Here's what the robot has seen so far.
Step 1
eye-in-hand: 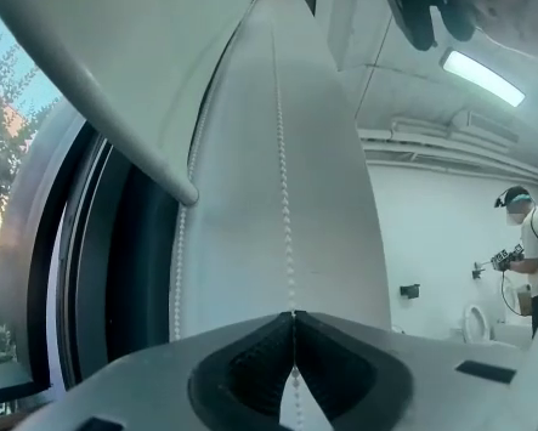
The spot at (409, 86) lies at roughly 1221 millimeters from the camera.
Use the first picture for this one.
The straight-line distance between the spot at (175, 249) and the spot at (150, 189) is 68 millimeters.
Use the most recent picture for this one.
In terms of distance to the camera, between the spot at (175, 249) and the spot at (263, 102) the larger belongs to the spot at (263, 102).
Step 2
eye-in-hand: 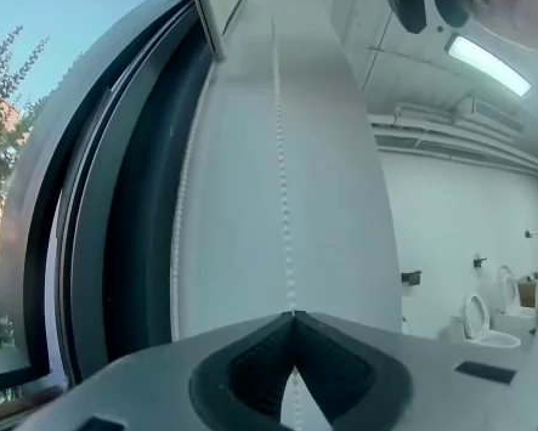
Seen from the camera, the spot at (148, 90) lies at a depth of 177 millimeters.
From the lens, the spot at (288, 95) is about 213 millimeters away.
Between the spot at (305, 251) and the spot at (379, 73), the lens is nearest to the spot at (305, 251).
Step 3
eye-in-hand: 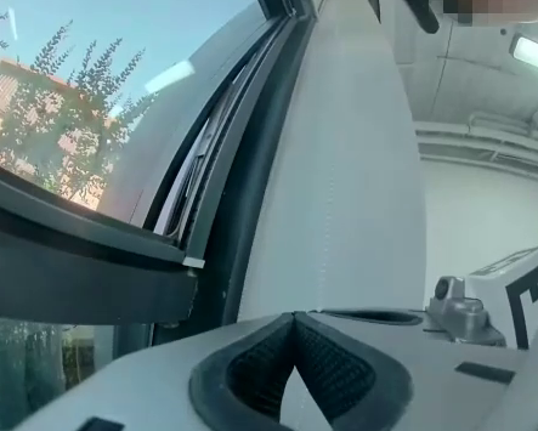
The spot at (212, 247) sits 246 millimeters from the camera.
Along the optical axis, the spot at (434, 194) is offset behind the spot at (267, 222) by 1121 millimeters.
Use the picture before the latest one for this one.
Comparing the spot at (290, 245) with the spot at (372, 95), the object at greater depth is the spot at (372, 95).
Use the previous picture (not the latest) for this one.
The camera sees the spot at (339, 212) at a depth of 164 millimeters.
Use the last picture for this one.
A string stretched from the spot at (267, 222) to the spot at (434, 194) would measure 1978 millimeters.
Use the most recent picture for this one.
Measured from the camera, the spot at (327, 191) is 243 millimeters away.
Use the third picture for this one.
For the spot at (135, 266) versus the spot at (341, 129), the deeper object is the spot at (341, 129).
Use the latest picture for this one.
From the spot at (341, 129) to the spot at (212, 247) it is 269 millimeters.
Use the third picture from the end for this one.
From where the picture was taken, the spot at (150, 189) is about 177 millimeters away.
